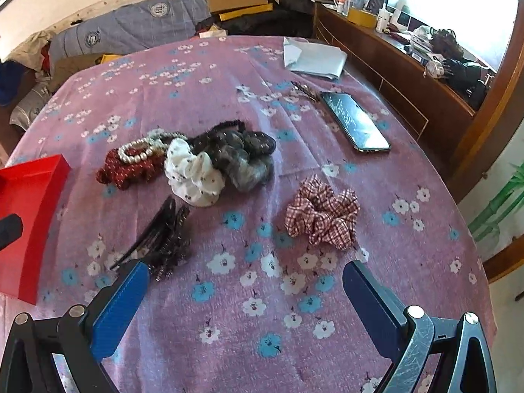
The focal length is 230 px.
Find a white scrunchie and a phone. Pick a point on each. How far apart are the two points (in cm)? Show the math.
White scrunchie: pixel (194, 181), depth ≈ 23.1 cm
Phone: pixel (354, 121), depth ≈ 35.1 cm
Difference in the image plane ≈ 26.1 cm
Depth difference = 35.1 - 23.1 = 12.0 cm
Total distance = √(difference in the image plane² + depth difference²) = √(26.1² + 12.0²) = 28.7 cm
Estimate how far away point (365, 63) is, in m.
0.61
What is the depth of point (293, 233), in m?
0.24
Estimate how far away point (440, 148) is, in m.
0.41
